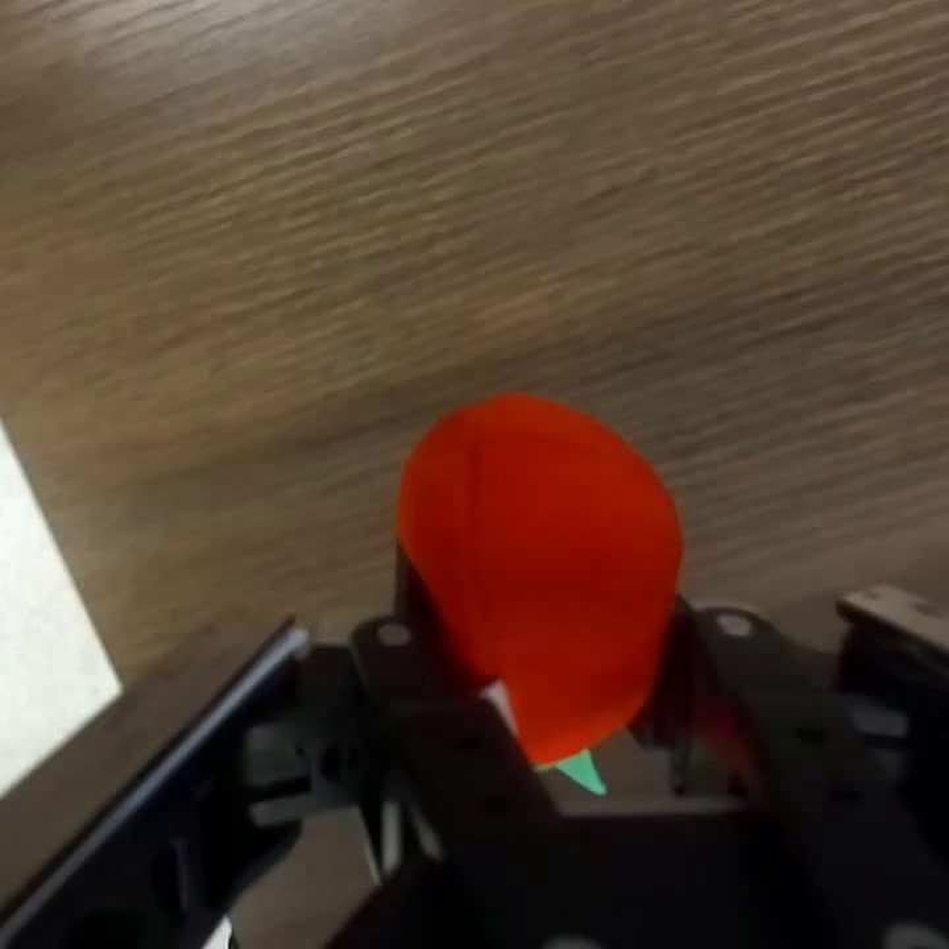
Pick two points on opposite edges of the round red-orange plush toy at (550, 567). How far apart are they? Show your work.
Physical size ≈ 3.7 cm
Endpoints: (439, 616), (675, 513)
Size in the image = √((675 − 439)² + (616 − 513)²) = 257 px
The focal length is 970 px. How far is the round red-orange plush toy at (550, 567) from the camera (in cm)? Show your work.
Distance from the camera = focal length × physical size / size in the image = 970 × 3.7 / 257 = 14.0 cm
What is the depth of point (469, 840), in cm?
8.3
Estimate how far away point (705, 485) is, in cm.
20.4
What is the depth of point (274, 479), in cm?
21.7
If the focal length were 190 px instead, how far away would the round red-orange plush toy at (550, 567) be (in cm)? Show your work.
Distance from the camera = focal length × physical size / size in the image = 190 × 3.7 / 257 = 2.7 cm
